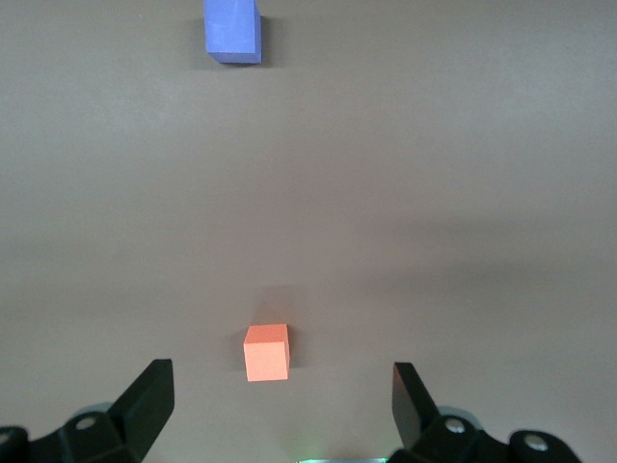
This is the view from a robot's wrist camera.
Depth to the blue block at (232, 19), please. Roughly 43.5cm
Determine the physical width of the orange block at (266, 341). Roughly 6.5cm
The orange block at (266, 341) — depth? Roughly 54.8cm
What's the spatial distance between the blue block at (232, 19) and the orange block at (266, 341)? Roughly 42.7cm
